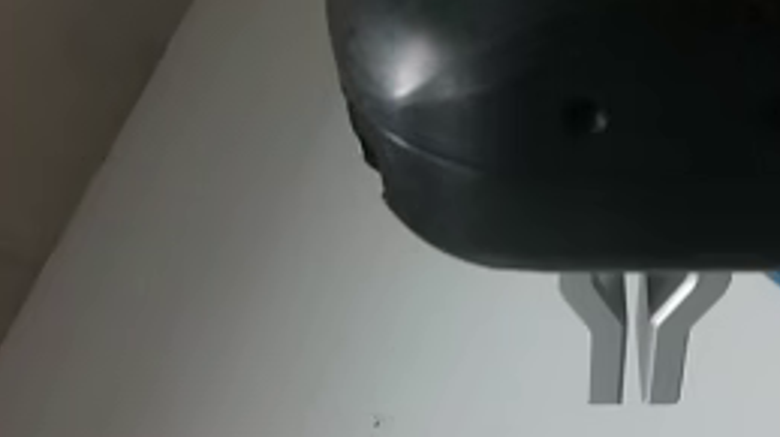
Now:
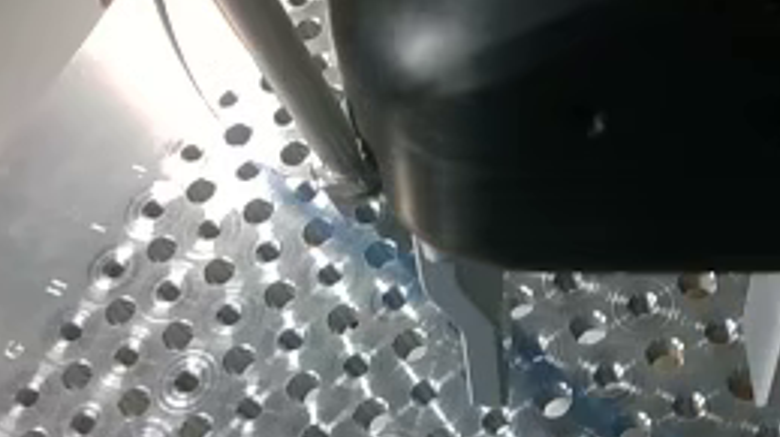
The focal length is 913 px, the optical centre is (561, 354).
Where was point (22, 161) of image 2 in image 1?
out of view
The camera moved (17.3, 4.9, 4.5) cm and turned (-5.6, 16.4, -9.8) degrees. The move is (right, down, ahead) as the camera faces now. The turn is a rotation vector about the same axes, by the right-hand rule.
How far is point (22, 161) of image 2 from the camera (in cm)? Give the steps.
Same point in image 1: out of view, so can't triangulate
Estimated depth ~ 27.4 cm
